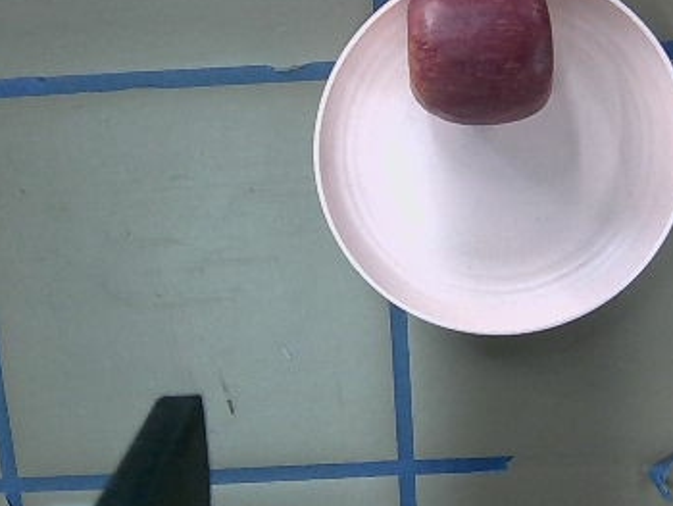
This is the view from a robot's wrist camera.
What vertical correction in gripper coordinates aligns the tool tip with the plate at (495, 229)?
The up/down offset of the plate at (495, 229) from the tool axis, in the tool frame, is 1.9 inches down.
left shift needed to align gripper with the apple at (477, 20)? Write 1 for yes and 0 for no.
0
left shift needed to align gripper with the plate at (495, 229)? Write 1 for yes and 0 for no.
0
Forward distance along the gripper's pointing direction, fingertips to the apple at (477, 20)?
The apple at (477, 20) lies ahead of the gripper tips, along the gripper axis, by 10.4 inches.
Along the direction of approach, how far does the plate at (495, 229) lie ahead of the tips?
The forward offset of the plate at (495, 229) from the gripper's fingertips along the approach axis is 13.3 inches.
